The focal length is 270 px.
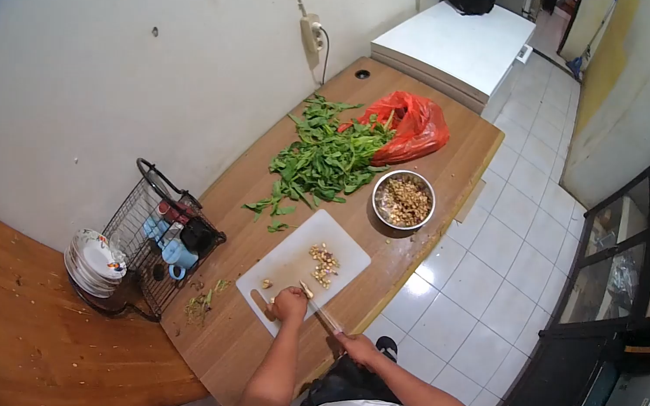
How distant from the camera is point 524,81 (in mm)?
1755

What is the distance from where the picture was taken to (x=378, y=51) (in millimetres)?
1066

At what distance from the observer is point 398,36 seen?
1.027m

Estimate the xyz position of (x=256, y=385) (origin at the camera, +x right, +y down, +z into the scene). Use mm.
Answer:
(-130, 330, 392)

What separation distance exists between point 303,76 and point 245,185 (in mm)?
477

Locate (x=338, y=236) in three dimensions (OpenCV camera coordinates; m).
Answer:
(0.040, 0.099, 0.793)

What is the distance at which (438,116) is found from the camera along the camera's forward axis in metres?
0.845

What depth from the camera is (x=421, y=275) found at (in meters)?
1.376

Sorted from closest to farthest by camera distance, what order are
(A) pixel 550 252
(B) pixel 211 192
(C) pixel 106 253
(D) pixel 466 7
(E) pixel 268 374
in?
(E) pixel 268 374, (C) pixel 106 253, (B) pixel 211 192, (D) pixel 466 7, (A) pixel 550 252

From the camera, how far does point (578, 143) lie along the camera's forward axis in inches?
48.88

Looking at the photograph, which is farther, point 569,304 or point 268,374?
point 569,304

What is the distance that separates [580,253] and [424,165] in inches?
54.48

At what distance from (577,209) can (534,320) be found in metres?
0.885

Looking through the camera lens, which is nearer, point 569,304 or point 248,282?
point 248,282

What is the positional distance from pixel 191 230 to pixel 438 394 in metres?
0.788

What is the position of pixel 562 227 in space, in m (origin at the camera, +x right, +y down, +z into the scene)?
(1.574, 0.158, 1.253)

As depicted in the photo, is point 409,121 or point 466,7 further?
point 466,7

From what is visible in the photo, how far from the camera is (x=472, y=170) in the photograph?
31.89 inches

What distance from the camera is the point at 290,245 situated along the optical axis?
0.801 metres

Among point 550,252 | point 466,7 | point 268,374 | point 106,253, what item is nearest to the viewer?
point 268,374

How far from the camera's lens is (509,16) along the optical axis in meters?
1.041

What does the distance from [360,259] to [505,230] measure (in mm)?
1166

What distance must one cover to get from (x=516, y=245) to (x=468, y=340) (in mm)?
651
